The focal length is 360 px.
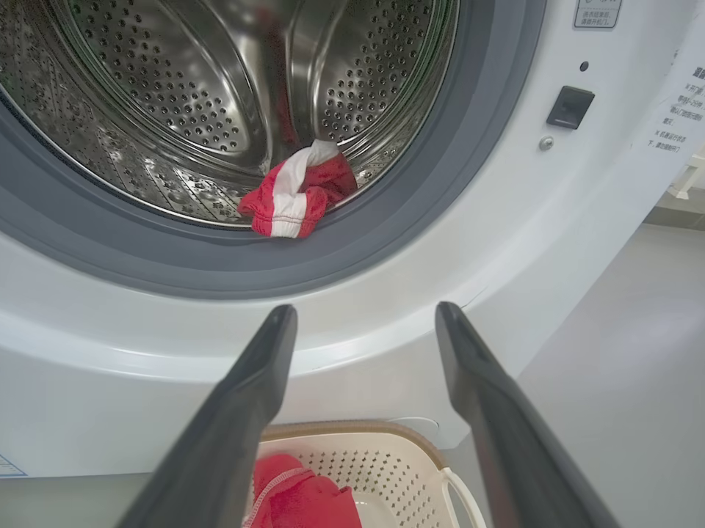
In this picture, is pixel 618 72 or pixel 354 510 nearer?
pixel 618 72

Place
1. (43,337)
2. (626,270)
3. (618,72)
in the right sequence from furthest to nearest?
(626,270) > (43,337) > (618,72)

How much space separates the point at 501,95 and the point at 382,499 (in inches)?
16.66

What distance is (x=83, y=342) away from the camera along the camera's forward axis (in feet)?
0.87

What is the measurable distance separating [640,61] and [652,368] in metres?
0.75

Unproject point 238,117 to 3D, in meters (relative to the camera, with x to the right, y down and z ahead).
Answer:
(-0.157, -0.202, 0.489)

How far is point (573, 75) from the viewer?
7.24 inches

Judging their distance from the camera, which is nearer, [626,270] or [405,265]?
[405,265]

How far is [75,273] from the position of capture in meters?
0.23

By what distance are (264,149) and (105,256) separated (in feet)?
1.12

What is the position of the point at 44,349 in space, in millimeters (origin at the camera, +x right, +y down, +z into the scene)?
(-216, 60, 251)

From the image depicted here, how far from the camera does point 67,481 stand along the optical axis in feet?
1.32

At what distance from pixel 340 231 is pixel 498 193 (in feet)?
0.36

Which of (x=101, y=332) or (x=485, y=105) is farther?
(x=101, y=332)

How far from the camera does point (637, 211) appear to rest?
23.2 cm

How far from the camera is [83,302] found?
9.70 inches

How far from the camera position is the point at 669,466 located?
526 mm

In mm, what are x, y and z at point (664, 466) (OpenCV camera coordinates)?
(485, 316, 524)

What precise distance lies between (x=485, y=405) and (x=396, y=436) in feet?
1.10

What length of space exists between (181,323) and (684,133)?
1.167 feet

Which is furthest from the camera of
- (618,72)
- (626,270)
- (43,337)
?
(626,270)

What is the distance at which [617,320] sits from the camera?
786 millimetres

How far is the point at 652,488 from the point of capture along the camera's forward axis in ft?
1.62
